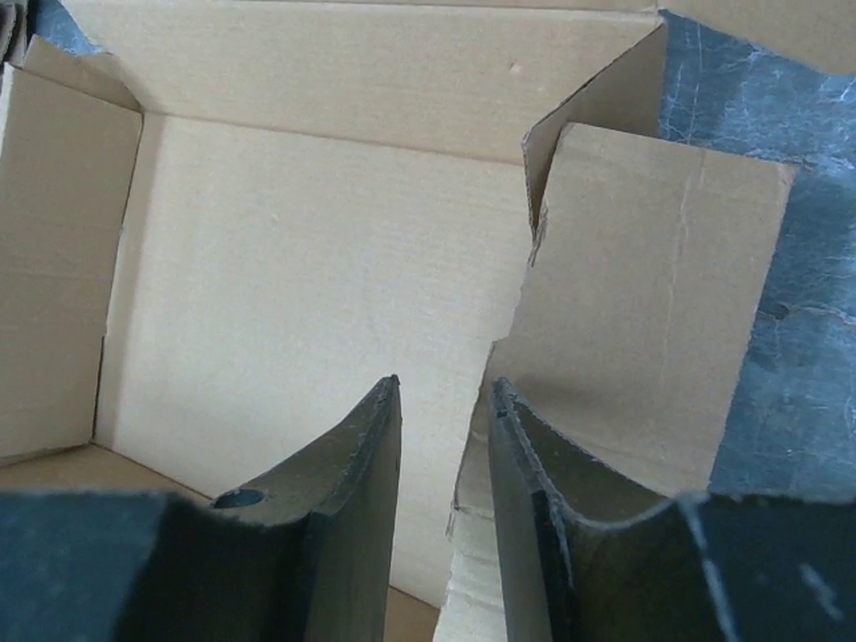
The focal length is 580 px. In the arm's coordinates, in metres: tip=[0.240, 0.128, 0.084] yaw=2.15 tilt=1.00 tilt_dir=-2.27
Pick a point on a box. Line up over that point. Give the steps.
Box: at (332, 194)
Going straight down, the gripper lands at: (526, 376)
Offset right in the picture ≈ -0.087 m
Offset up in the picture ≈ 0.079 m
Picture right, in the arm's axes = (cos(yaw), sin(yaw)) = (cos(2.15), sin(2.15)) = (-0.547, 0.837)
Picture up, in the arm's axes = (-sin(yaw), cos(yaw)) = (-0.837, -0.547)
Move = offset right × picture right + offset up × picture up = -0.087 × (-0.547, 0.837) + 0.079 × (-0.837, -0.547) = (-0.019, -0.116) m
Goal = tip + move = (0.240, 0.128) + (-0.019, -0.116) = (0.221, 0.012) m
Distance to move = √((-0.019)² + (-0.116)²) = 0.118 m
Lined up already (within 0.02 m)? 0.118 ≥ 0.02, so no
